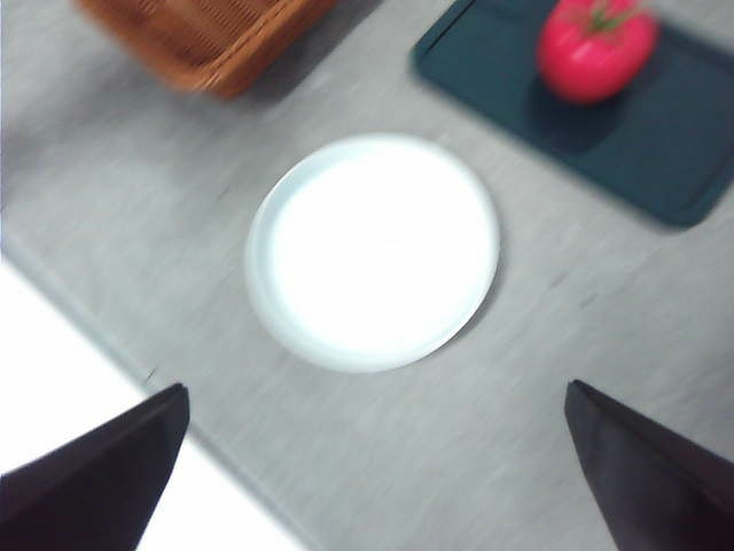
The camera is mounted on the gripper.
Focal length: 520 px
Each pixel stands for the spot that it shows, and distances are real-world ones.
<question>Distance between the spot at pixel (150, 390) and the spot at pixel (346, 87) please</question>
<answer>approximately 29.6 centimeters</answer>
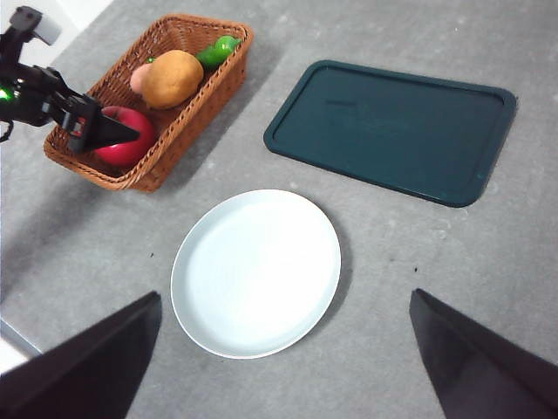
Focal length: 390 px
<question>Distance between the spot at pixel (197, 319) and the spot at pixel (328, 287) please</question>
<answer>approximately 14.0 centimeters</answer>
